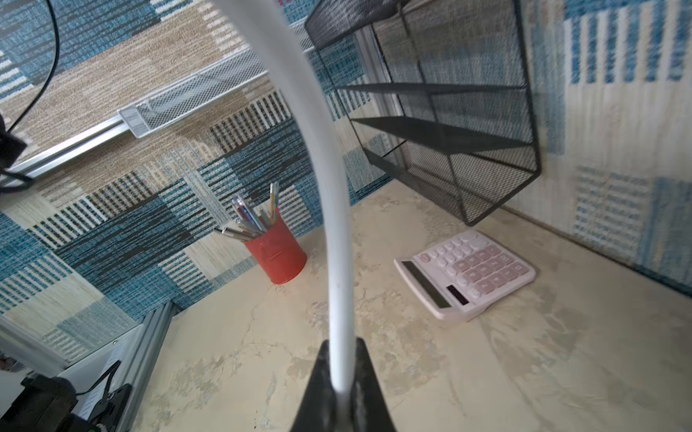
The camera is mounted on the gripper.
(1) Depth check: is the pink calculator at (465, 276) in front of the spot at (565, 366) from the camera's point of view? Return JSON.
Solution: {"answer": false}
(2) Depth check: is the red pen cup at (276, 256) in front of the spot at (174, 225) from the camera's point of view? Return JSON.
Solution: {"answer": true}
(3) Depth check: is the spot at (139, 181) in front of the spot at (513, 95) from the camera's point of view? Return JSON.
Solution: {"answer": false}
(4) Depth check: is the spot at (593, 336) in front of the spot at (572, 146) from the camera's point of view? Return JSON.
Solution: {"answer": true}
(5) Tell me the distance between the camera and the spot at (127, 288). Use millimetres. Return JSON.
Solution: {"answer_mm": 665}
(6) Judging from the image, how far is the spot at (174, 225) from the pink calculator at (465, 276)? Use millimetres. Return JSON.
Solution: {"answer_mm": 653}
